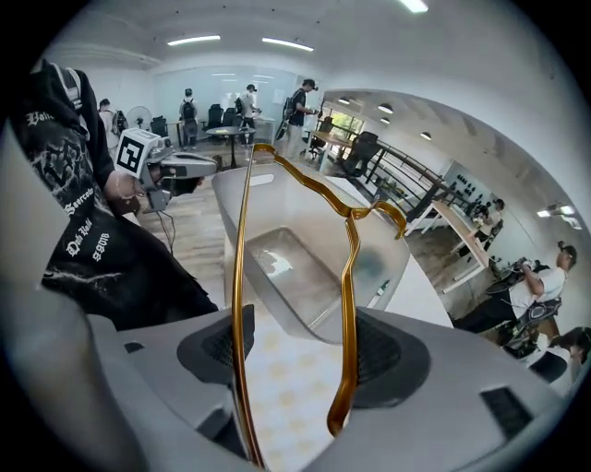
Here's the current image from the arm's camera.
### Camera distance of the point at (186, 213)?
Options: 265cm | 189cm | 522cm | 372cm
189cm

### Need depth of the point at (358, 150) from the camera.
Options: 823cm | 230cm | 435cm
230cm

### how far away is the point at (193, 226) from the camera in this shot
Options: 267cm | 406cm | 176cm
176cm

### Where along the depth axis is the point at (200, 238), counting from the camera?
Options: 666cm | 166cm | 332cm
166cm

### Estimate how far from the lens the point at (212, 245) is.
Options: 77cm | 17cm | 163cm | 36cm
163cm

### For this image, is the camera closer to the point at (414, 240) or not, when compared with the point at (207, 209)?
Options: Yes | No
No

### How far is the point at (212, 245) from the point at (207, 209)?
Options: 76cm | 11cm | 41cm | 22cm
76cm

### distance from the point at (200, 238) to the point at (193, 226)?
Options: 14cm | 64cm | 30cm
30cm

